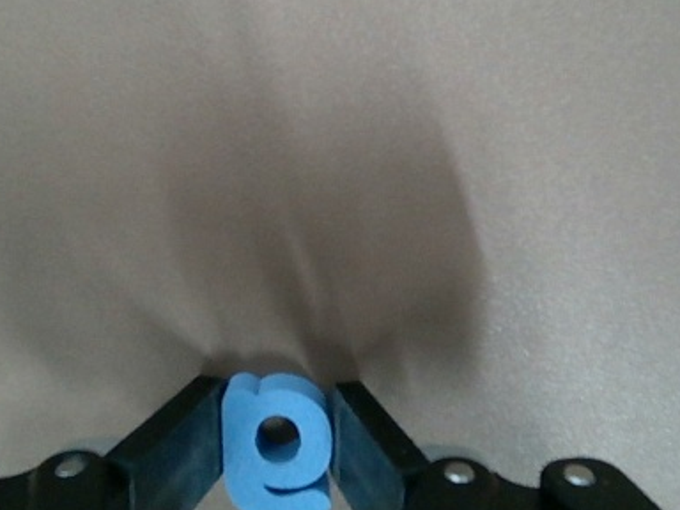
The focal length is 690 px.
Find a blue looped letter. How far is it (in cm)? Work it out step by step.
Pixel: (275, 480)
Endpoints: (224, 449), (330, 449)
Apparent size = 330 - 224 = 106 px
True size ≈ 2.2 cm
Depth = focal length · true size / apparent size = 690 · 2.2 / 106 = 14.3 cm
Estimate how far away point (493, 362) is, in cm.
14.9
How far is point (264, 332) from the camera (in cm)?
14.7
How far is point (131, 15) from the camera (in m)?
0.133
